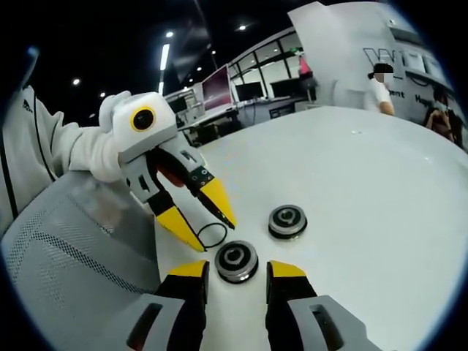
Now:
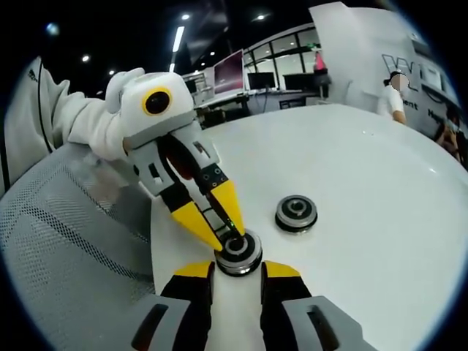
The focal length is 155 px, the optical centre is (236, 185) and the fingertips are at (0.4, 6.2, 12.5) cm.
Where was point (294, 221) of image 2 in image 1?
[285, 229]
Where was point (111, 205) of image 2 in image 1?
[114, 226]
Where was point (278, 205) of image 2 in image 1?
[270, 215]
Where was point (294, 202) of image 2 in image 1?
[284, 212]
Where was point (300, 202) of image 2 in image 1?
[289, 211]
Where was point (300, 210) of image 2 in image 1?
[290, 218]
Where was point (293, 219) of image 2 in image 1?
[284, 227]
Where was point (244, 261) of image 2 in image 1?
[242, 269]
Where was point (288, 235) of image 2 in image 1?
[281, 242]
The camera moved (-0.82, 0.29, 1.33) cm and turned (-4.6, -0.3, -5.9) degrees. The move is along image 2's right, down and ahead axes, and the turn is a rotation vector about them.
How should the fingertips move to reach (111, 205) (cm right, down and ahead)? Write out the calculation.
In image 1: (114, 226)
Lens distortion: too large to triangulate
Depth by eye ≈ 22.6 cm
Right of the camera ≈ -24.1 cm
Down from the camera ≈ 3.7 cm
From the fingertips = (right, down, depth) − fingertips = (-24.1, 3.7, 22.6) − (0.4, 6.2, 12.5) = (-24.5, -2.5, 10.1) cm
If I closed now, would that point be between the fingertips? no
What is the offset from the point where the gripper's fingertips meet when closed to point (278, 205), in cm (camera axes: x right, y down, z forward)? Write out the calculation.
In image 1: (270, 215)
Lens distortion: too large to triangulate
Depth by eye ≈ 15.4 cm
Right of the camera ≈ 4.4 cm
Down from the camera ≈ 2.0 cm
From the fingertips = (right, down, depth) − fingertips = (4.4, 2.0, 15.4) − (0.4, 6.2, 12.5) = (4.0, -4.2, 2.9) cm
If I closed now, would that point be between the fingertips? no
